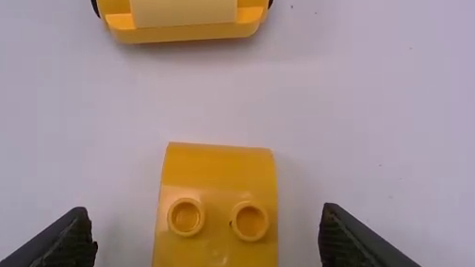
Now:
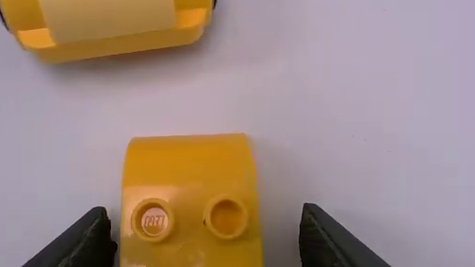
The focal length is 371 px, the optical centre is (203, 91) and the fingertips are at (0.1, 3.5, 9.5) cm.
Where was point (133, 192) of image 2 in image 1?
[170, 191]
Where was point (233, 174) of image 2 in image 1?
[259, 183]
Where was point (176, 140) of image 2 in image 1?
[209, 148]
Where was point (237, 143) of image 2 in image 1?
[264, 158]
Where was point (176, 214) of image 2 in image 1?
[206, 214]
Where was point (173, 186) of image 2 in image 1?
[205, 189]
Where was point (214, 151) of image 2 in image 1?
[243, 162]
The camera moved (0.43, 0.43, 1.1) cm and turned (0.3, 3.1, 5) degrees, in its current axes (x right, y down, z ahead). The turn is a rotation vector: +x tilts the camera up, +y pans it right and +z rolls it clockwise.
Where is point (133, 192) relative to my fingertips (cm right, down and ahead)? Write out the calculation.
Match in image 1: (170, 191)
Lens distortion: small
With the camera's turn undone = (170, 191) rotated by (-0.3, -3.1, -5) degrees = (159, 197)
Shift in x = 159 - 133 = 26 px
Pixels from centre = 159 - 203 = -44 px
Depth = (focal length · move right - pixels from centre · move ahead) / shift = (371 · 0.43 - (-44) · 1.1) / 26 = (159.53 - (-48.4)) / 26 = 207.93 / 26 = 8.0 cm
Right of the camera = (x - centre x) · depth / focal length = (133 - 203) · 8.0 / 371 = -1.5 cm
Down from the camera = (y - centre y) · depth / focal length = (192 - 91) · 8.0 / 371 = 2.2 cm
From the fingertips = (right, down, depth) - fingertips = (-1.5, 2.2, 8.0) - (0.1, 3.5, 9.5) = (-1.6, -1.3, -1.5) cm
Between the fingers? no
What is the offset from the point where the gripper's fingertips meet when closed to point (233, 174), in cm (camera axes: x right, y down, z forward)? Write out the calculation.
Match in image 1: (259, 183)
Lens distortion: small
With the camera's turn undone = (259, 183) rotated by (-0.3, -3.1, -5) degrees = (247, 180)
Shift in x = 247 - 233 = 14 px
Pixels from centre = 247 - 203 = 44 px
Depth = (focal length · move right - pixels from centre · move ahead) / shift = (371 · 0.43 - 44 · 1.1) / 14 = (159.53 - 48.4) / 14 = 111.13 / 14 = 7.9 cm
Right of the camera = (x - centre x) · depth / focal length = (233 - 203) · 7.9 / 371 = 0.6 cm
Down from the camera = (y - centre y) · depth / focal length = (174 - 91) · 7.9 / 371 = 1.8 cm
From the fingertips = (right, down, depth) - fingertips = (0.6, 1.8, 7.9) - (0.1, 3.5, 9.5) = (0.5, -1.7, -1.6) cm
Between the fingers? no
